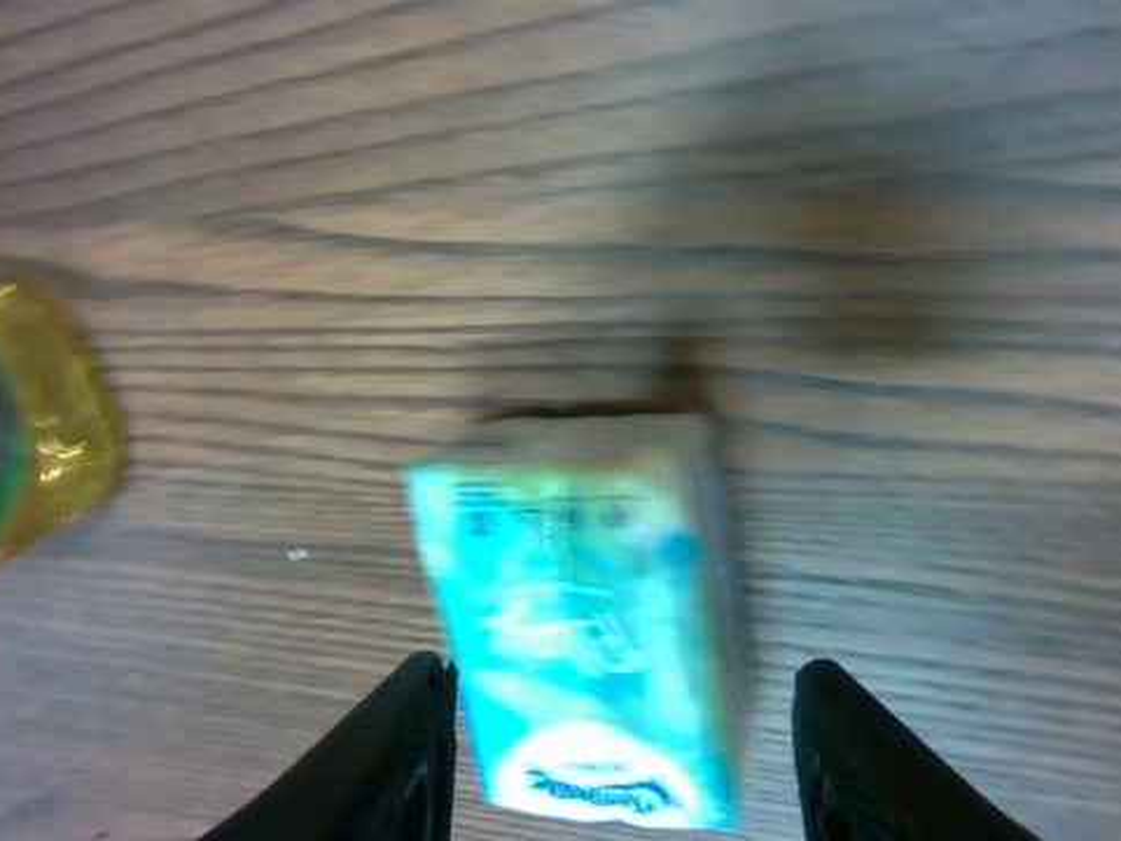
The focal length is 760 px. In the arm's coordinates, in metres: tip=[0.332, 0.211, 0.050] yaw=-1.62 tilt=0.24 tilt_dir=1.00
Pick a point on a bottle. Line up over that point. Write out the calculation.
Bottle: at (15, 442)
Where the gripper would land: (674, 604)
Offset right in the image ≈ -0.141 m
Offset up in the image ≈ 0.009 m
Image right, in the arm's axes = (cos(yaw), sin(yaw)) = (cos(-1.62), sin(-1.62)) = (-0.049, -0.999)
Image up, in the arm's axes = (-sin(yaw), cos(yaw)) = (0.999, -0.049)
Move = offset right × image right + offset up × image up = -0.141 × (-0.049, -0.999) + 0.009 × (0.999, -0.049) = (0.016, 0.140) m
Target = tip + move = (0.332, 0.211) + (0.016, 0.140) = (0.348, 0.351) m
Length of the move = √(0.016² + 0.140²) = 0.141 m
Lined up before the move (within 0.02 m)? 0.141 ≥ 0.02, so no
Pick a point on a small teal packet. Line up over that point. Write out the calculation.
Small teal packet: at (566, 505)
Where the gripper would land: (674, 604)
Offset right in the image ≈ -0.017 m
Offset up in the image ≈ 0.015 m
Image right, in the arm's axes = (cos(yaw), sin(yaw)) = (cos(-1.62), sin(-1.62)) = (-0.049, -0.999)
Image up, in the arm's axes = (-sin(yaw), cos(yaw)) = (0.999, -0.049)
Move = offset right × image right + offset up × image up = -0.017 × (-0.049, -0.999) + 0.015 × (0.999, -0.049) = (0.016, 0.016) m
Target = tip + move = (0.332, 0.211) + (0.016, 0.016) = (0.348, 0.227) m
Length of the move = √(0.016² + 0.016²) = 0.023 m
Lined up before the move (within 0.02 m)? 0.023 ≥ 0.02, so no
